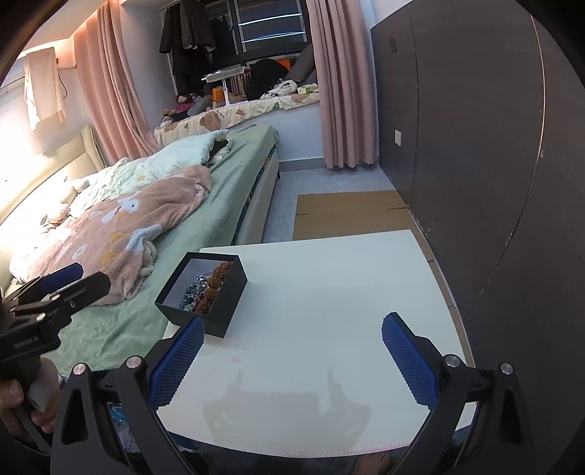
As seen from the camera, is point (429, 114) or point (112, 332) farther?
point (429, 114)

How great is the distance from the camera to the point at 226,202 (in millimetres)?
673

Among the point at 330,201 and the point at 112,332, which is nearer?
the point at 112,332

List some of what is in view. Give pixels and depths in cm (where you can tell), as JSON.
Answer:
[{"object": "dark wall", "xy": [494, 164]}, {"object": "white table", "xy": [329, 300], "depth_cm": 33.0}]

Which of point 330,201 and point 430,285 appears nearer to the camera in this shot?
point 430,285

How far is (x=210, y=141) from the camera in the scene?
3.028 ft

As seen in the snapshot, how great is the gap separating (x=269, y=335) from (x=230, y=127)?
5.881 ft

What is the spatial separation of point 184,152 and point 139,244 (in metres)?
0.612

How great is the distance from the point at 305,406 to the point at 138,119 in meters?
2.333

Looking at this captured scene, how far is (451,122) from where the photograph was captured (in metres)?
0.590

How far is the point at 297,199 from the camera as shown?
1479 millimetres

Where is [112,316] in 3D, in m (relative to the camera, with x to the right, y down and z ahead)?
(-0.386, 0.142, 0.353)

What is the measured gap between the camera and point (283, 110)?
4.968 feet

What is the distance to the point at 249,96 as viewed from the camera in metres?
1.589

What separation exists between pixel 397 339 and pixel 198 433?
0.271 meters

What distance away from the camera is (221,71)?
138.2 centimetres

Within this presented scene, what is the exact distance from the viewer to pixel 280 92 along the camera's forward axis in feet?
4.972

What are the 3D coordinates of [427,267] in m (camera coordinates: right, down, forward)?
(0.229, 0.029, 0.332)
